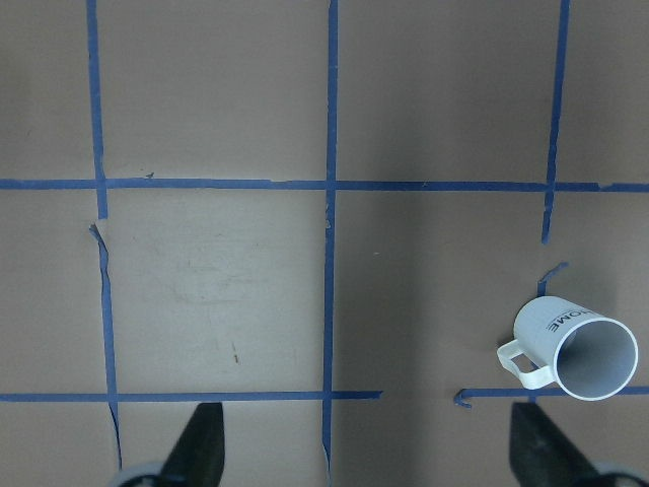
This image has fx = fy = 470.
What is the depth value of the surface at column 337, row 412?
21.3 inches
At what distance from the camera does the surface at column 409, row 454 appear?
21.8 inches
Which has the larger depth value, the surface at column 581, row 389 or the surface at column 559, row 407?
the surface at column 559, row 407
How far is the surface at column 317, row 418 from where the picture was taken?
21.2 inches
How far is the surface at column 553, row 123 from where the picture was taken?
19.8 inches
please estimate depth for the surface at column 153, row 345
20.3 inches
